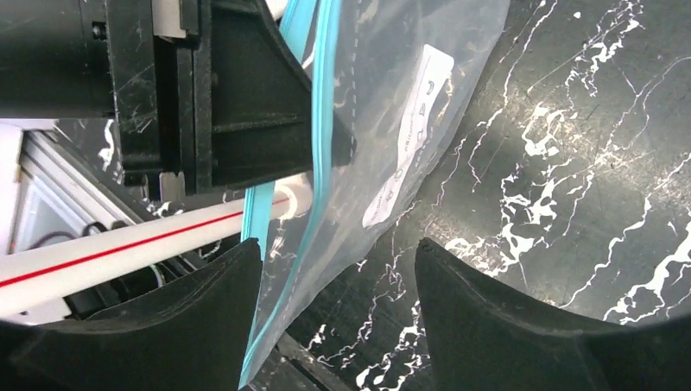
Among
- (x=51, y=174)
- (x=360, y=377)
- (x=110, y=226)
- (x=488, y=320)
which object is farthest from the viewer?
(x=51, y=174)

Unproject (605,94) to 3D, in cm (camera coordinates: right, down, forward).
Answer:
(19.8, -7.7, 28.6)

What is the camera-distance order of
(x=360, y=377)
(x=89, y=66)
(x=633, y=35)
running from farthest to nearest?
(x=360, y=377) → (x=633, y=35) → (x=89, y=66)

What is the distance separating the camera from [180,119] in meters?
0.113

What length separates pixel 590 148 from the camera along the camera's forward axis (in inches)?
11.58

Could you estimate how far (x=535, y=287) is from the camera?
12.77 inches

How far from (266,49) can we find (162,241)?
0.142m

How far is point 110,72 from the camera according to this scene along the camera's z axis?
104mm

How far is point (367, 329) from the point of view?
0.395 meters

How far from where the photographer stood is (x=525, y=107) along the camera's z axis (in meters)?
0.308

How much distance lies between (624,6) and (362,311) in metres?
0.343

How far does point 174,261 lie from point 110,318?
18.31 inches

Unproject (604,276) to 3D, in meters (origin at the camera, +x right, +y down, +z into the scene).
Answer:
(0.210, 0.066, 0.302)

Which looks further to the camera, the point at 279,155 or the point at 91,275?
the point at 91,275

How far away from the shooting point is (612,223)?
0.967 feet

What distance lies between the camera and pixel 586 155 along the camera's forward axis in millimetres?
296

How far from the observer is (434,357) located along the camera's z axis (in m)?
0.121

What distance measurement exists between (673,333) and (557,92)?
308 millimetres

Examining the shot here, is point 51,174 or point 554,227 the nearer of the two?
point 554,227

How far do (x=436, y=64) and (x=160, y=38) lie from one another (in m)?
0.262

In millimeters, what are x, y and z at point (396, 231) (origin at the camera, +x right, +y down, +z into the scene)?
(49, 36, 368)

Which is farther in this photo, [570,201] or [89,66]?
[570,201]

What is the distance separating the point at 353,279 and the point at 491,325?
1.068ft
